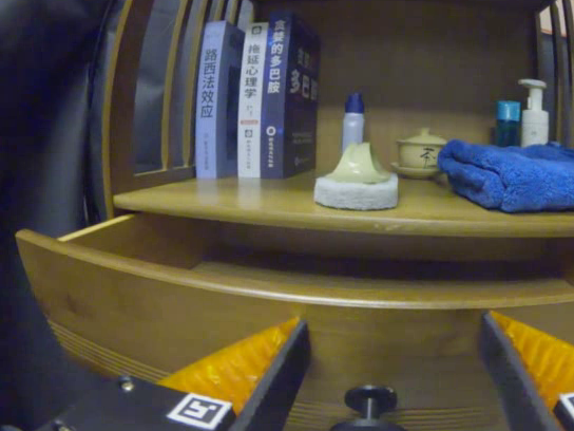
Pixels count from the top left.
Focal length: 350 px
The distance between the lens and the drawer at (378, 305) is 5.7 inches.
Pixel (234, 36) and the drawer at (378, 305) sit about 18.0 inches from each other.
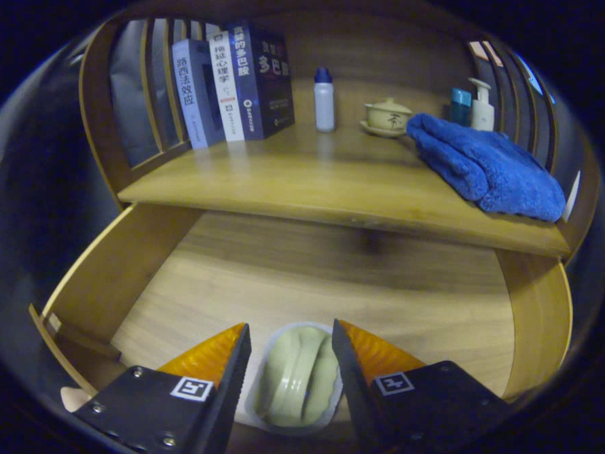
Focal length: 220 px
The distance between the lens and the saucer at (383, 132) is 11.8 inches.
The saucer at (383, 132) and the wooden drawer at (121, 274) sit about 16.5 inches from each other.
